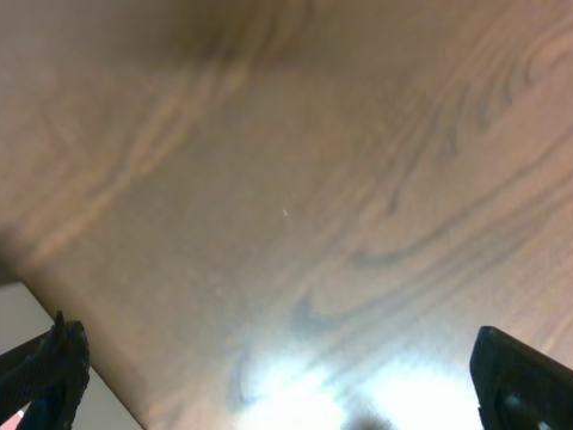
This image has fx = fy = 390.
(1) Tell me if the point at (86, 284) is beyond 20 inches from the camera.
Solution: Nope
(2) How far away does the point at (509, 300) sit from the point where this was shot?
Solution: 13.6 inches
(3) Distance of the point at (142, 50) from camera < 20 inches?
Solution: Yep
